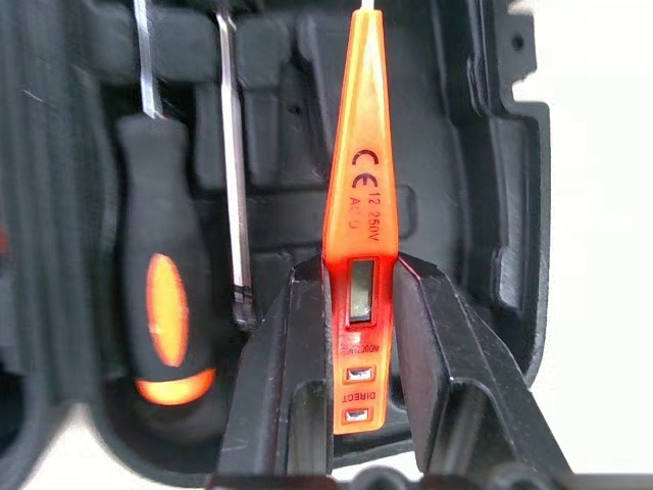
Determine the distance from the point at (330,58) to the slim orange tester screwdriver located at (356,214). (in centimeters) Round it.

The Euclidean distance from the point at (330,58) to the slim orange tester screwdriver located at (356,214) measures 6 centimeters.

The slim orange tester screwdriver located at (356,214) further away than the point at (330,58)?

No.

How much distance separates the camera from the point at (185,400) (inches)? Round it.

The point at (185,400) appears at a camera distance of 5 inches.

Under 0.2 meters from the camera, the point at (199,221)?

Yes.

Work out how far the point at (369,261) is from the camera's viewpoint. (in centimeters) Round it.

The camera is separated from the point at (369,261) by 9 centimeters.

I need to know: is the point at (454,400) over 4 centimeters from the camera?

Yes.

